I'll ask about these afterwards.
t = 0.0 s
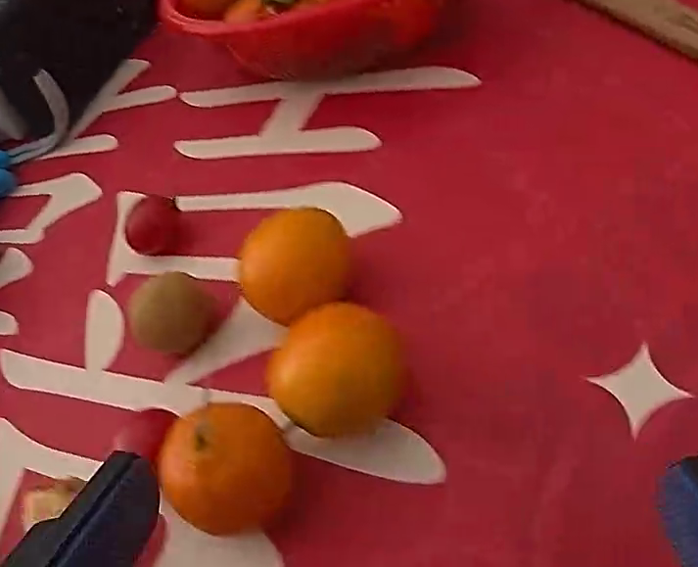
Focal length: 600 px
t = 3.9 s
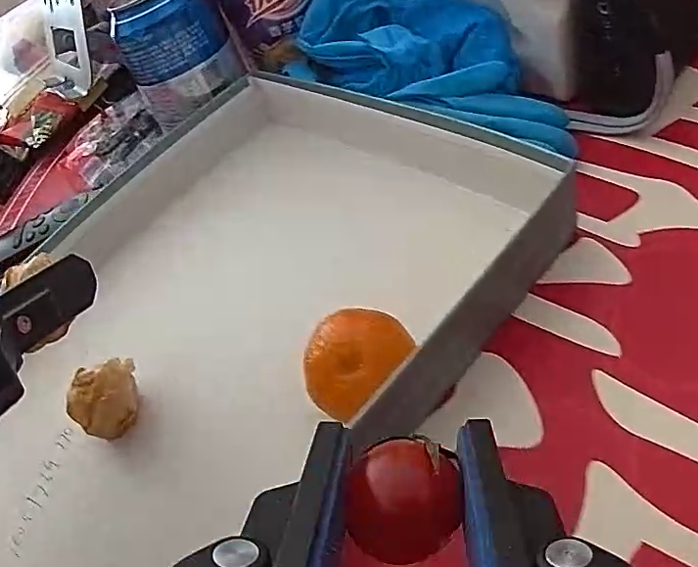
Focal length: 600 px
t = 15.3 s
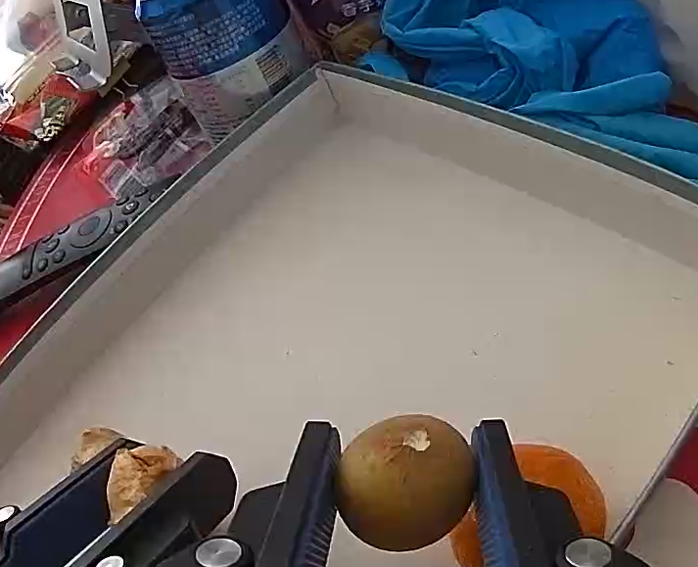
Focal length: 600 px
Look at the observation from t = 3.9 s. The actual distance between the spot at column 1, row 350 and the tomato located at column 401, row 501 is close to 4 inches.
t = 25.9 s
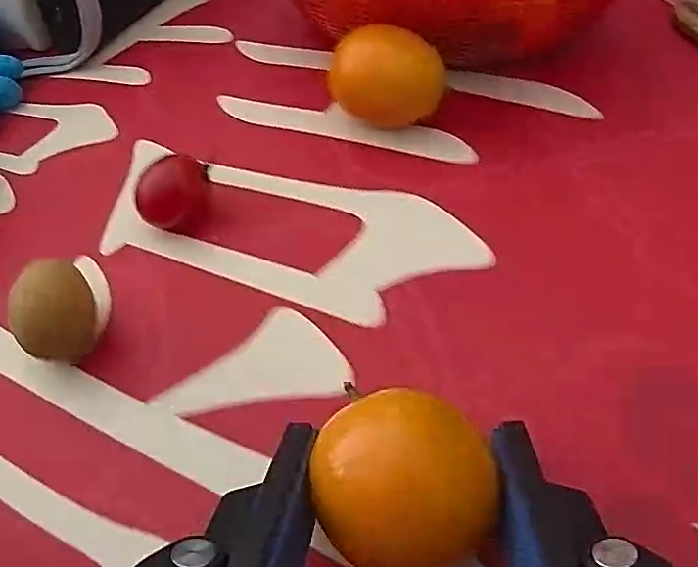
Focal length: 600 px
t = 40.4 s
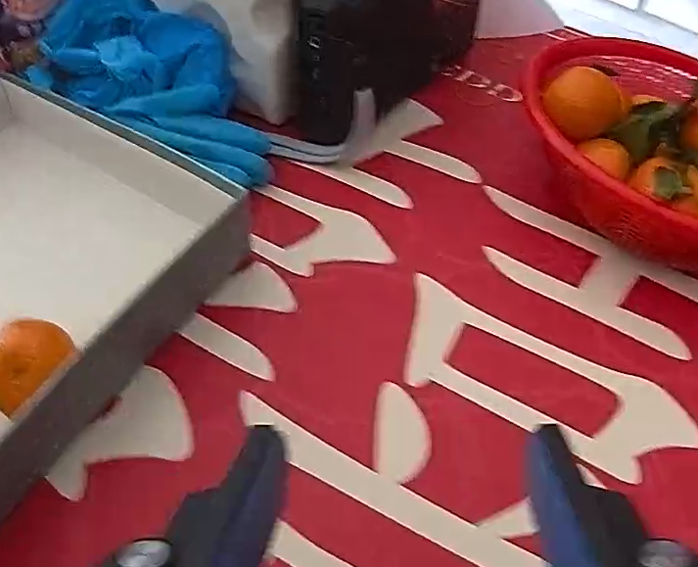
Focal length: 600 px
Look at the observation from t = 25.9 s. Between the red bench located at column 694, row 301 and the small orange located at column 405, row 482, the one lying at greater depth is the red bench.
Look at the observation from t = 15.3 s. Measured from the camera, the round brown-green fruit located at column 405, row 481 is 4 inches away.
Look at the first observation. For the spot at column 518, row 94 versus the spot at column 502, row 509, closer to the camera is the spot at column 502, row 509.
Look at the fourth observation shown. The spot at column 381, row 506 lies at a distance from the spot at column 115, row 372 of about 4 inches.
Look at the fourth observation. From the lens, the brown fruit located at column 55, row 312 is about 6 inches away.
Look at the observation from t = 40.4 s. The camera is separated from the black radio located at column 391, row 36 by 11 inches.
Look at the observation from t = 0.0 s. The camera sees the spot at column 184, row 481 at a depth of 5 inches.
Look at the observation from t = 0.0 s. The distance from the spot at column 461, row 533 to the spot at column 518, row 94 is 7 inches.
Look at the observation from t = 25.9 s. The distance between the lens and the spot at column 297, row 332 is 6 inches.
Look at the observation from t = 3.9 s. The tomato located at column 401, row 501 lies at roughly 4 inches from the camera.
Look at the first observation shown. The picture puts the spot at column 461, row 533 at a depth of 5 inches.
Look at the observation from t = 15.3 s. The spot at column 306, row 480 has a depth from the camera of 4 inches.
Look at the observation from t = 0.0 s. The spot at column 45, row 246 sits 10 inches from the camera.
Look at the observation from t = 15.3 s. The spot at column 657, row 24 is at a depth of 8 inches.
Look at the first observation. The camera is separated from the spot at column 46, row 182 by 11 inches.
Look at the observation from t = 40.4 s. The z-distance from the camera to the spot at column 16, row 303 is 9 inches.
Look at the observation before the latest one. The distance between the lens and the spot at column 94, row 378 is 6 inches.
